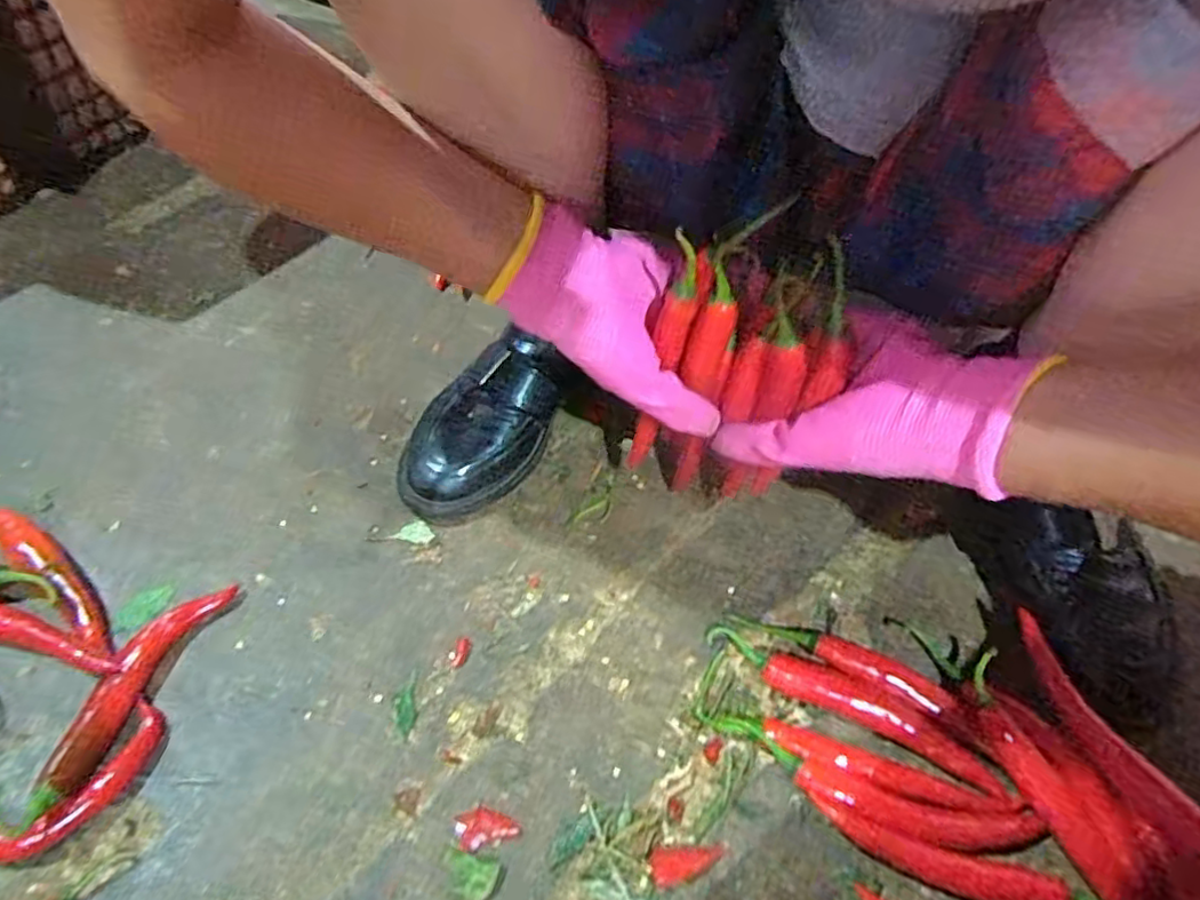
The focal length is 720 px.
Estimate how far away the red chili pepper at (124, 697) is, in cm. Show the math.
Opposite edges: (213, 592), (27, 820)
Actual span ≈ 16.7 cm
Span in the image = √((213 - 27)² + (820 - 592)²) = 294 px
Depth = focal length × actual span / span in the image = 720 × 16.7 / 294 = 40.9 cm
